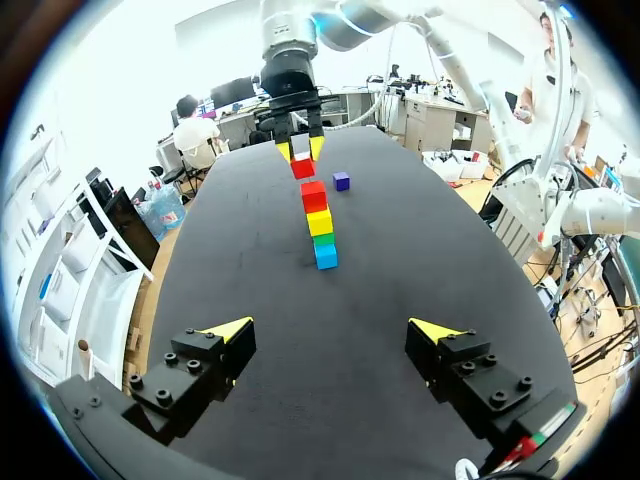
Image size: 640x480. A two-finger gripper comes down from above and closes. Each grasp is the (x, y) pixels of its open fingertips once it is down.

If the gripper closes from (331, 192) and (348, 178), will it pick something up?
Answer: Yes

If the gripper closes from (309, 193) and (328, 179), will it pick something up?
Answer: No

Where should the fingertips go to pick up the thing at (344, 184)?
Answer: [[330, 186], [351, 182]]

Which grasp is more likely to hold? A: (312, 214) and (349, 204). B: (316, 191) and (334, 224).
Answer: B

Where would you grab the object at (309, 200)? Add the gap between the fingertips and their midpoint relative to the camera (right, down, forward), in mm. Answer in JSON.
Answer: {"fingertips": [[297, 216], [335, 207]], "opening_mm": 53, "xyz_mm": [-17, -43, 279]}

